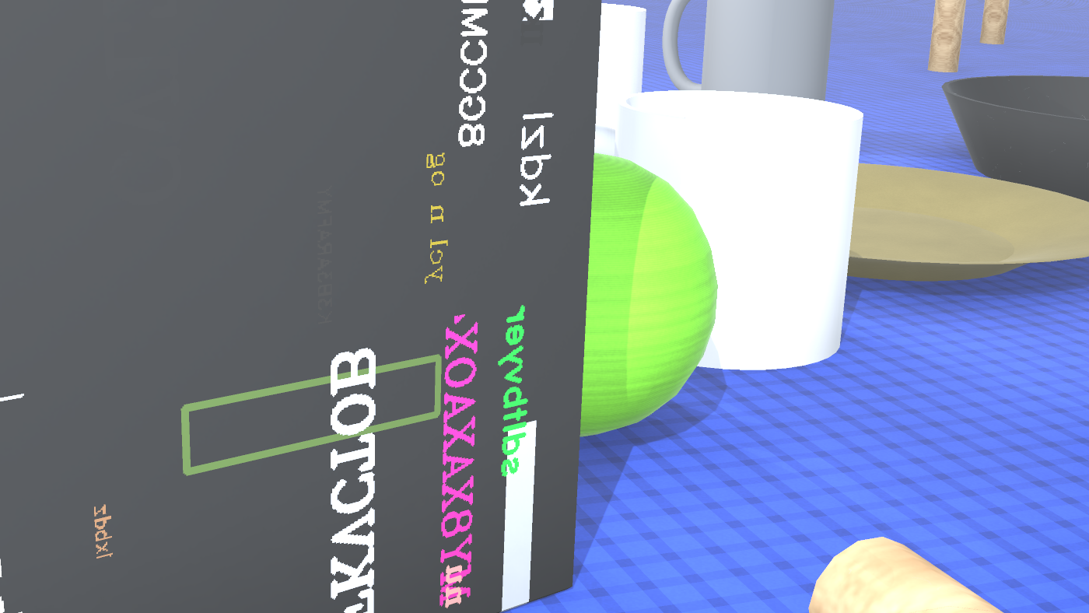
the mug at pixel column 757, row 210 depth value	42.7 cm
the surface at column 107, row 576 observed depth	22.5 cm
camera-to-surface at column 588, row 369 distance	34.4 cm
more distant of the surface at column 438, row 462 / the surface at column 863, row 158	the surface at column 863, row 158
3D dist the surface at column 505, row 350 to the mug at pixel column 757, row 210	18.0 cm
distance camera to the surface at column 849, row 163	44.1 cm
